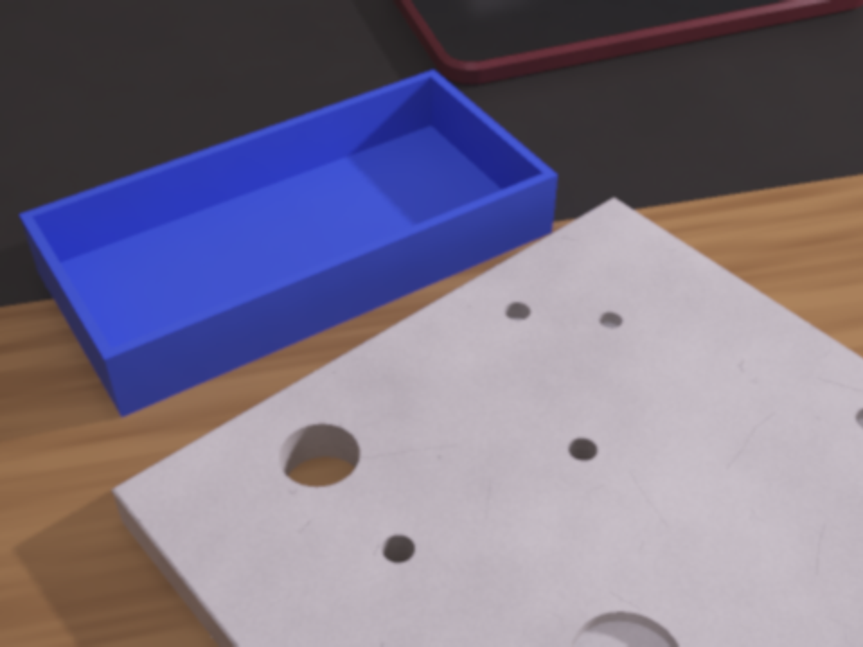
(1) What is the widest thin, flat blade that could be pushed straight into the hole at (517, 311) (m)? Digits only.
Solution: 0.006
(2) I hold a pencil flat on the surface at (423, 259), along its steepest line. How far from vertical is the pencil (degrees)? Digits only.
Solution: 0
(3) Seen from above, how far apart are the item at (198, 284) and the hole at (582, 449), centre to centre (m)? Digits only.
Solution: 0.100
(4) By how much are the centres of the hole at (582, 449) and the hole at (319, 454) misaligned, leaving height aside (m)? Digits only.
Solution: 0.055
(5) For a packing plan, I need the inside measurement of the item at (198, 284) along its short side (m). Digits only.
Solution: 0.054
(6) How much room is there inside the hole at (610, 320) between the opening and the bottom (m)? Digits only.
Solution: 0.004
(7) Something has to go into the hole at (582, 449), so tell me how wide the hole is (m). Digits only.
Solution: 0.006
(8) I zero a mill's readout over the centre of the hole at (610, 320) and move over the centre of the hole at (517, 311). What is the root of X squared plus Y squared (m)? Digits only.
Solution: 0.022
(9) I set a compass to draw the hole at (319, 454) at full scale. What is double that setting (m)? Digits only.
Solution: 0.017
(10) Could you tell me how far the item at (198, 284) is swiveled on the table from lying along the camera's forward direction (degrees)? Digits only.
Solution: 58
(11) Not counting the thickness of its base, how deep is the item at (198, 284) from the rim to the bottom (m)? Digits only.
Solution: 0.017
